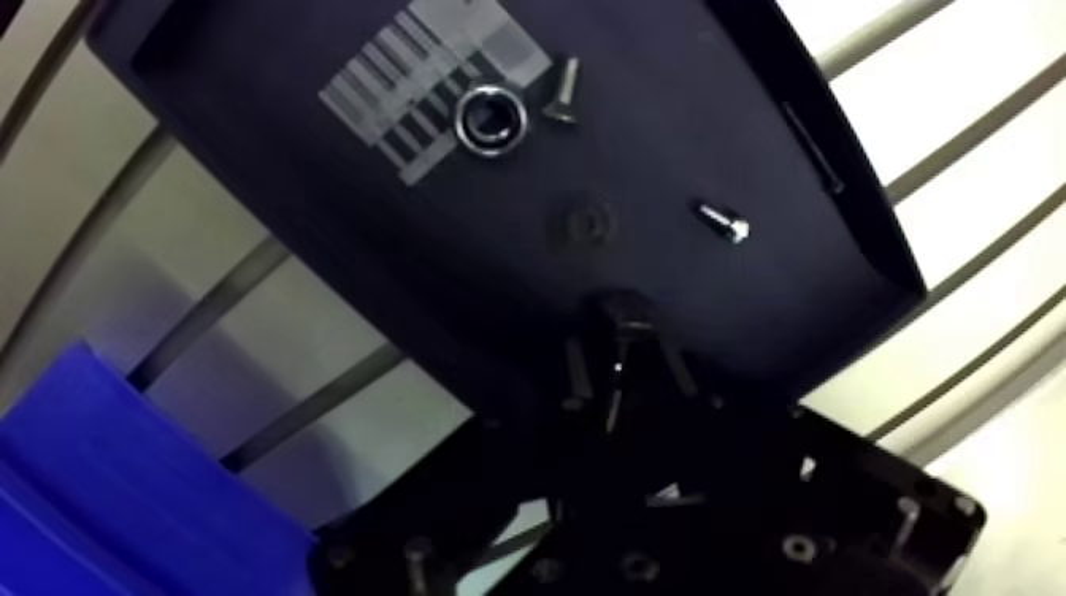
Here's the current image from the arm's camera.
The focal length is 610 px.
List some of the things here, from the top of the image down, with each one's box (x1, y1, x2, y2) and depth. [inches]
- black plastic tray: [89, 0, 925, 415], 6.2 in
- silver screw: [543, 57, 581, 124], 5.7 in
- silver metal ring: [454, 84, 530, 159], 5.8 in
- silver screw: [696, 203, 750, 244], 6.3 in
- blue plastic bin: [0, 346, 314, 596], 6.4 in

